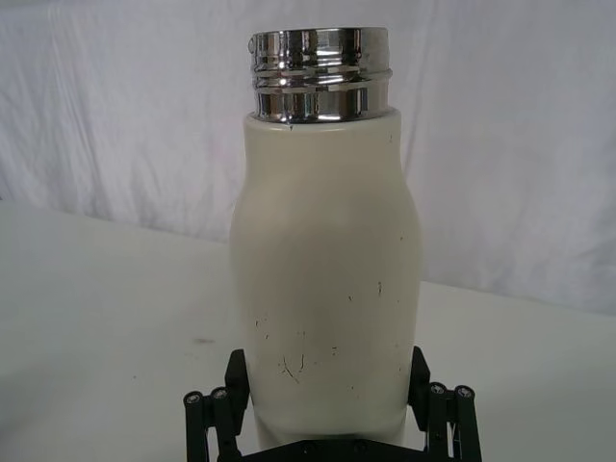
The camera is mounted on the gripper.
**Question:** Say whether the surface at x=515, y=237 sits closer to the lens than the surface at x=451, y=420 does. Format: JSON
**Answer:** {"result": false}

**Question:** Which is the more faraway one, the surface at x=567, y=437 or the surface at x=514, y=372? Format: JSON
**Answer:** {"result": "surface at x=514, y=372"}

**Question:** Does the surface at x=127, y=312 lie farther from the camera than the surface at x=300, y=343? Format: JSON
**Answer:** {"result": true}

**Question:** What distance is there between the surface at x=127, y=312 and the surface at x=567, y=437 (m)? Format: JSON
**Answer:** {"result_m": 0.372}

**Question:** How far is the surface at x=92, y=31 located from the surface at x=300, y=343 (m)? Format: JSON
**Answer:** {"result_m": 0.594}

